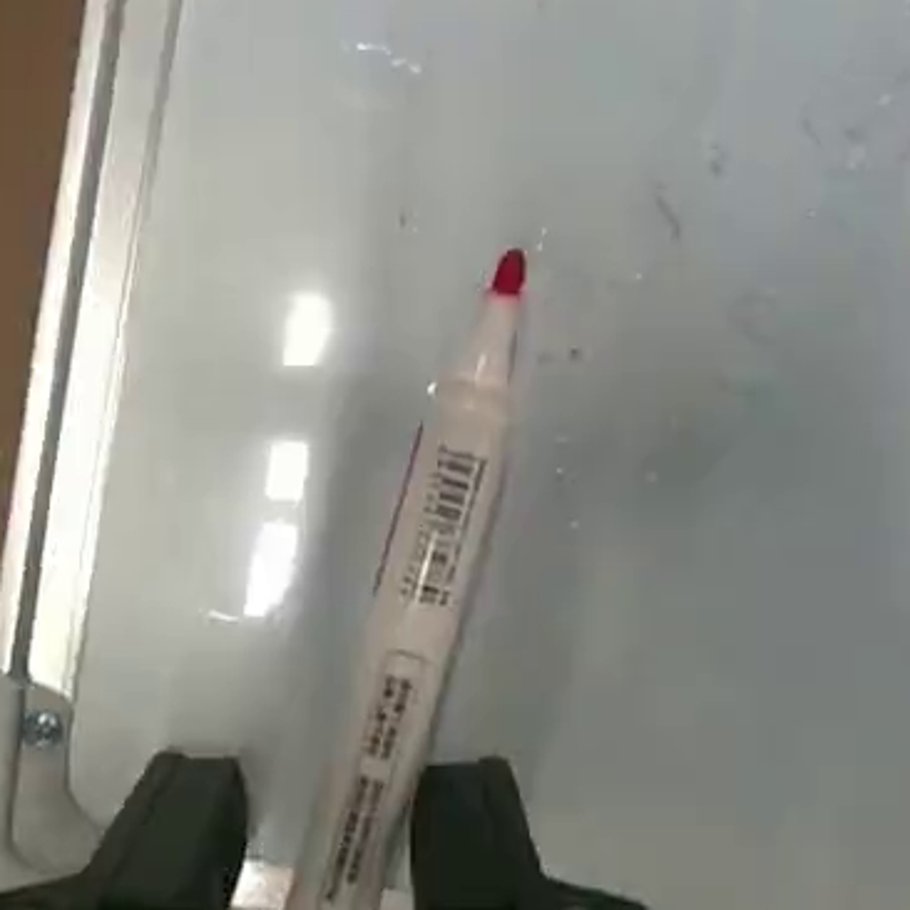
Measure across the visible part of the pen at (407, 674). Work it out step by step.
Actual size ≈ 1.5 cm
Endpoints: (360, 661), (446, 685)
Size in the image = √((446 − 360)² + (685 − 661)²) = 89 px
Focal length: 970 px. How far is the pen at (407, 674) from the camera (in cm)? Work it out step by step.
Depth = focal length × actual size / size in the image = 970 × 1.5 / 89 = 16.3 cm
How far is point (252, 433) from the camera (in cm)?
16.5
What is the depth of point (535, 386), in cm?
16.2
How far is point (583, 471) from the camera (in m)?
0.16
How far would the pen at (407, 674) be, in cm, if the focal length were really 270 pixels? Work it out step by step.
Depth = focal length × actual size / size in the image = 270 × 1.5 / 89 = 4.6 cm
